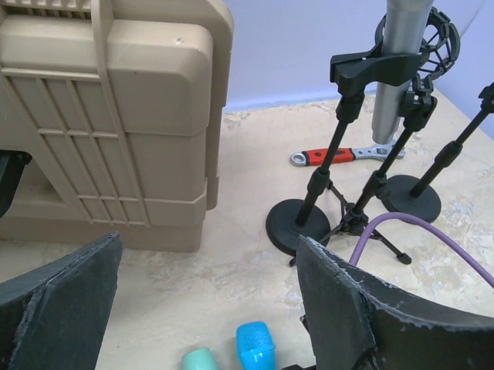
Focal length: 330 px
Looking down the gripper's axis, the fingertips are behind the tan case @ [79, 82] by 8.1 centimeters.
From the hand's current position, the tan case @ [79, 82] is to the left.
